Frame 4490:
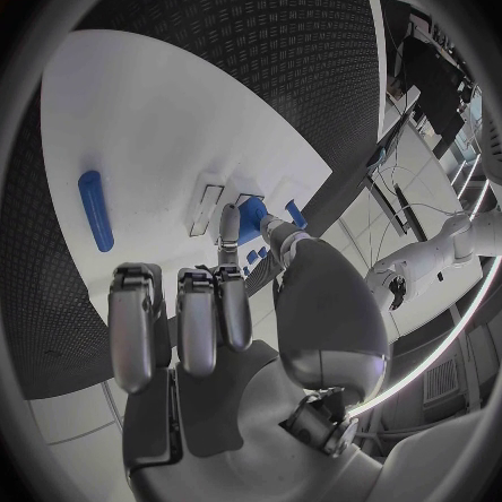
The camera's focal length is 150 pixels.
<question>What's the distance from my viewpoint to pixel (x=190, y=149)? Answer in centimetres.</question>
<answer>Pixel (x=190, y=149) has a depth from the camera of 10 cm.</answer>
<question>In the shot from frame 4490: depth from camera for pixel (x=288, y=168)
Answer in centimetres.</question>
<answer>From the lens, pixel (x=288, y=168) is about 19 cm away.</answer>
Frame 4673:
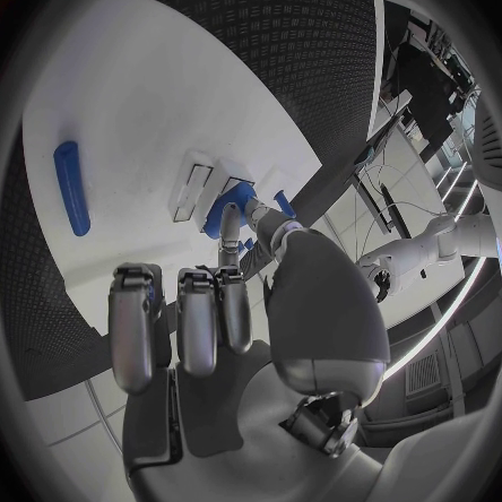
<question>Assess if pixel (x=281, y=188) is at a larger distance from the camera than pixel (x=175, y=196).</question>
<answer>yes</answer>
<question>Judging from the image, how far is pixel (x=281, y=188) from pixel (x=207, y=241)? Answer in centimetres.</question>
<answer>A string stretched from pixel (x=281, y=188) to pixel (x=207, y=241) would measure 14 cm.</answer>
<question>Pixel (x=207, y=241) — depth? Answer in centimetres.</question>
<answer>In camera coordinates, pixel (x=207, y=241) has a depth of 23 cm.</answer>
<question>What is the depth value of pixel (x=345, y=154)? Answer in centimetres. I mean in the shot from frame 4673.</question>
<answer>In camera coordinates, pixel (x=345, y=154) has a depth of 34 cm.</answer>
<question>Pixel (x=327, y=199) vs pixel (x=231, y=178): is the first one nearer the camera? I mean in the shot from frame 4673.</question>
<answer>no</answer>
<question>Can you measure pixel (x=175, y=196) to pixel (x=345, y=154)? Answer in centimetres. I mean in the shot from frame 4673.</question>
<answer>The vector from pixel (x=175, y=196) to pixel (x=345, y=154) has a length of 43 cm.</answer>
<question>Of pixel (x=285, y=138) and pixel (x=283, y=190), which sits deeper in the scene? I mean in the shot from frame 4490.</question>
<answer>Seen from the camera, of pixel (x=285, y=138) and pixel (x=283, y=190) the further one is pixel (x=283, y=190).</answer>
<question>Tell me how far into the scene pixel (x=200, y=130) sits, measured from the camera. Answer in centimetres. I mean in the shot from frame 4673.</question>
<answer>The camera is separated from pixel (x=200, y=130) by 10 cm.</answer>
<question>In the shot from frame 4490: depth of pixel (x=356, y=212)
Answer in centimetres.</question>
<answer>The camera is separated from pixel (x=356, y=212) by 111 cm.</answer>
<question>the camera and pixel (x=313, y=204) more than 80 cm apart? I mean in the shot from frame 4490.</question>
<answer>no</answer>
